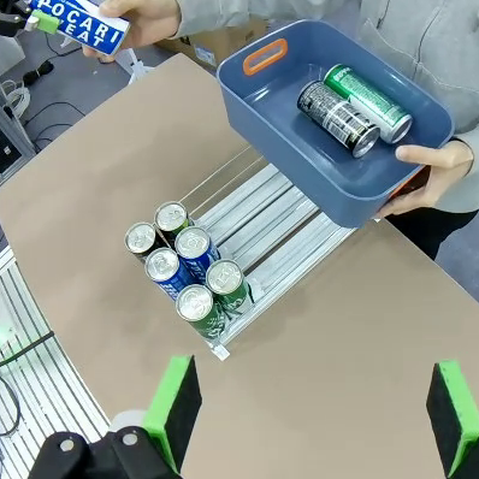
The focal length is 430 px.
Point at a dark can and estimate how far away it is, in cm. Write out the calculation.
Location: (343, 120)
Edge pixels: (326, 130), (350, 103)
Size in pixels = sqrt((350 - 326)^2 + (130 - 103)^2) = 36 px
Actual size: about 4.9 cm
Depth = focal length * actual size / size in pixels = 430 * 4.9 / 36 = 58.5 cm
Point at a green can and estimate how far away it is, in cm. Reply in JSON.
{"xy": [380, 108], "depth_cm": 54.9}
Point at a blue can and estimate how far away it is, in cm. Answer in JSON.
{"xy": [166, 271], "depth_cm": 58.9}
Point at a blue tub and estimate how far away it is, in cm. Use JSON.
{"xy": [262, 78], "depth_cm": 60.3}
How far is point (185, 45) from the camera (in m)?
2.063
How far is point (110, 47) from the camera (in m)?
0.447
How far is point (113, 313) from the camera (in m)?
0.714
